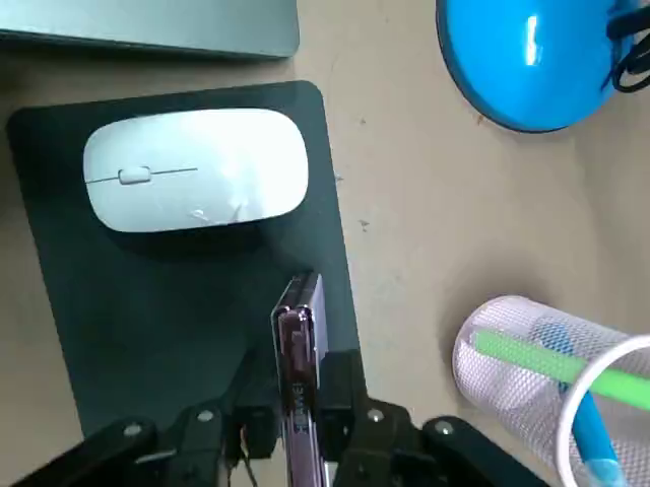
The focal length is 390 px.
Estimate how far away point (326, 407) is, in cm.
11.1
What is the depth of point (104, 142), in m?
0.19
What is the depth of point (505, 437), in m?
0.28
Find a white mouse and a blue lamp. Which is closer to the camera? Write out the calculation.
White mouse: at (204, 167), depth ≈ 19.3 cm
Blue lamp: at (531, 61), depth ≈ 24.7 cm
Compare the depths: 19.3 < 24.7
Answer: white mouse
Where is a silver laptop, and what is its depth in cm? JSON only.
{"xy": [236, 27], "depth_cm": 18.1}
